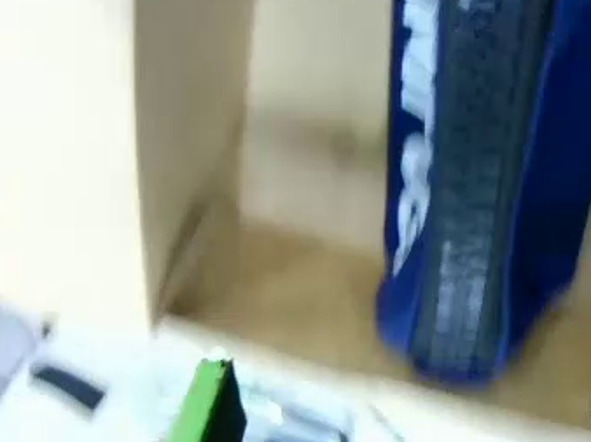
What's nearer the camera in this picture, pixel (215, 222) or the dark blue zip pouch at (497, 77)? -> The dark blue zip pouch at (497, 77)
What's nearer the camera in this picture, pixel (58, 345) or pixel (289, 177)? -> Pixel (289, 177)
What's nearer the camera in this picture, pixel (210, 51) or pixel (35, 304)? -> Pixel (210, 51)
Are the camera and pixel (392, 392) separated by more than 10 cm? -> Yes
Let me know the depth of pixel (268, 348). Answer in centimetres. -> 23.5 cm
